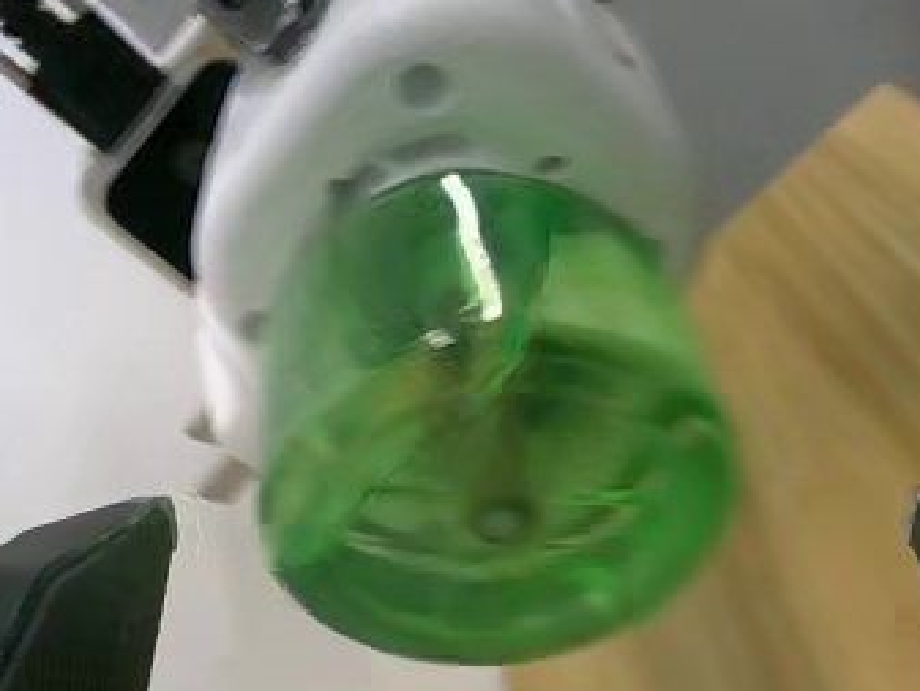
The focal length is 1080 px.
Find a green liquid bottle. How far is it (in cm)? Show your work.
Location: (503, 462)
Edges: (498, 176), (498, 662)
Span in the image = 662 - 176 = 486 px
Physical span ≈ 5.4 cm
Distance = focal length · physical span / span in the image = 1080 · 5.4 / 486 = 12.0 cm
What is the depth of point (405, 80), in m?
0.121
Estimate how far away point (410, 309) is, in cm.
10.6
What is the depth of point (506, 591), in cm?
11.7
